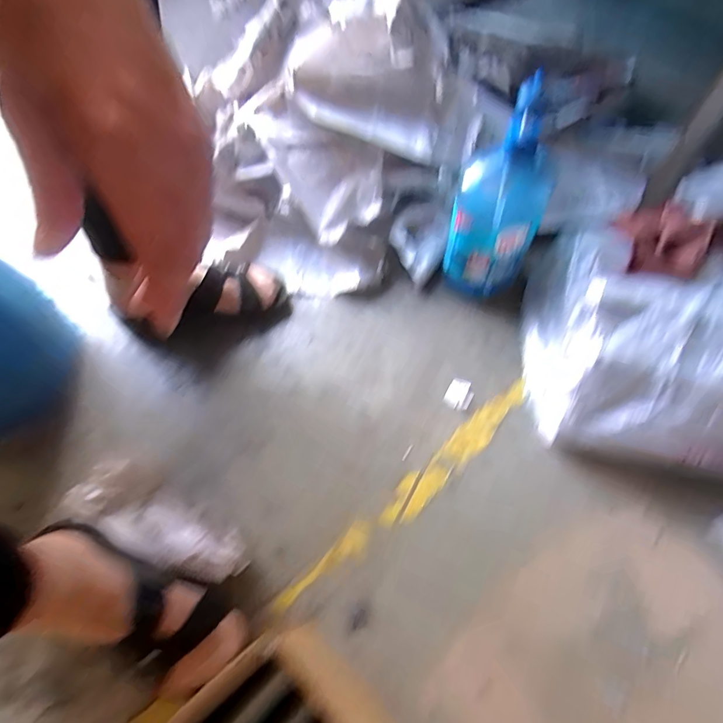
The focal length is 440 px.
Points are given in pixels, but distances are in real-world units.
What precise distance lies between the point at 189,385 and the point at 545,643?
509mm

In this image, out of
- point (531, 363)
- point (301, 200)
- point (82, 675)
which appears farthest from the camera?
point (301, 200)

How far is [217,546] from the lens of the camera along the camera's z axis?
467mm

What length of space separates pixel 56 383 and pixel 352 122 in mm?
527

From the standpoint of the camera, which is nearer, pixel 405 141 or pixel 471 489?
pixel 471 489

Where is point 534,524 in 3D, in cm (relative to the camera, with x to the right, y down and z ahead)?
(19.0, 17.9, 48.2)

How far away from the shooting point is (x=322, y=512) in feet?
1.650

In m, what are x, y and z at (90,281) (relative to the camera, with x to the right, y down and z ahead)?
(-0.413, -0.123, 0.669)

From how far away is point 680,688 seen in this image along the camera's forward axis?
0.402 meters

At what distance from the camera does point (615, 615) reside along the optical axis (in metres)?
0.437

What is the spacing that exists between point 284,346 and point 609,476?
1.406ft

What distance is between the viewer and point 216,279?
58.8 centimetres

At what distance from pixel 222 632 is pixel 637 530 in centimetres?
43.7

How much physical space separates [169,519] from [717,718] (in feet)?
1.806

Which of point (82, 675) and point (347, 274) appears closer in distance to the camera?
point (82, 675)

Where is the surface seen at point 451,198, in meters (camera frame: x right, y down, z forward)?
(0.126, -0.229, 0.617)

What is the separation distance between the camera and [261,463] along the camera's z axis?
1.718ft

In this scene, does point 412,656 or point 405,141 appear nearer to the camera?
point 412,656

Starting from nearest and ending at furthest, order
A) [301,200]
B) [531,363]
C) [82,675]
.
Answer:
[82,675], [531,363], [301,200]

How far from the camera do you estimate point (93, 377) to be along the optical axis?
0.595m

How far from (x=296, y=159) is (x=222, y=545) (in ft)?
1.700

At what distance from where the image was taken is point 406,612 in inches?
18.18

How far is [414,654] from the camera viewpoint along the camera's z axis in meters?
0.442
